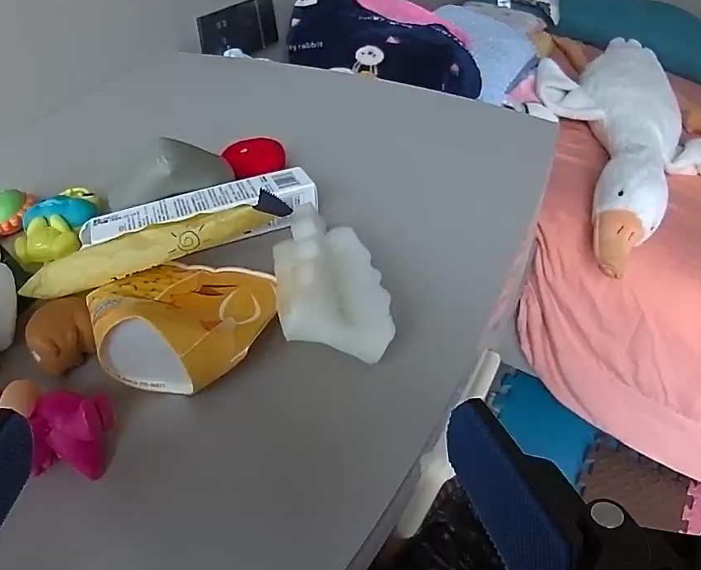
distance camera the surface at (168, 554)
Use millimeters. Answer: It's 166 millimetres away.
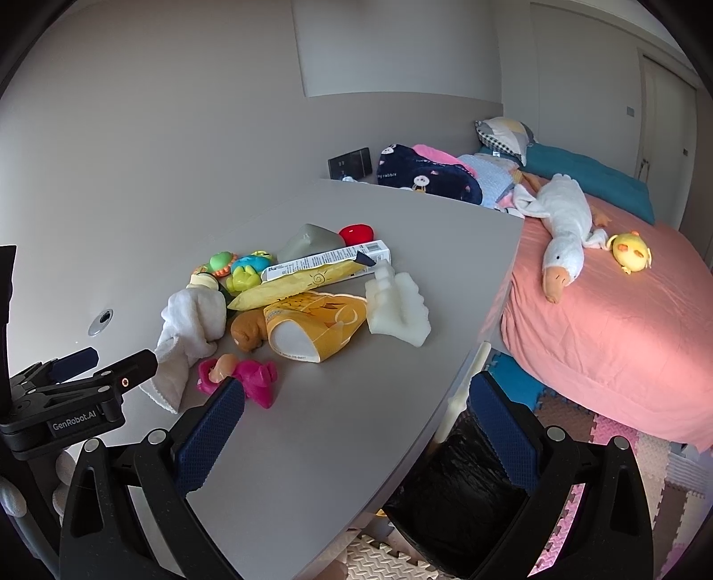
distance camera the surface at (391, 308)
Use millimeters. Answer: It's 210 millimetres away.
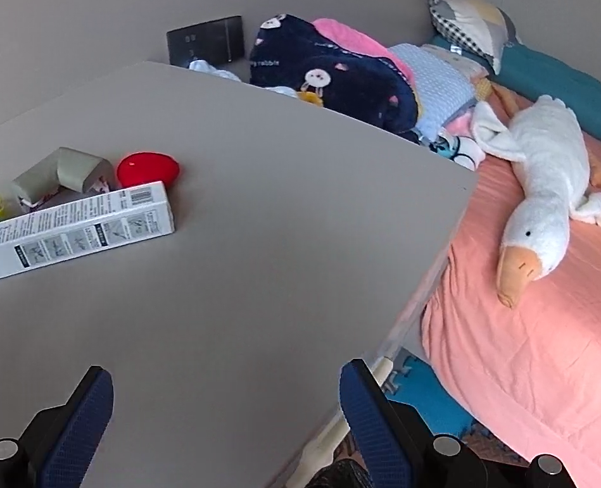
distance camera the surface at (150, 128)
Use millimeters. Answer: It's 353 millimetres away.
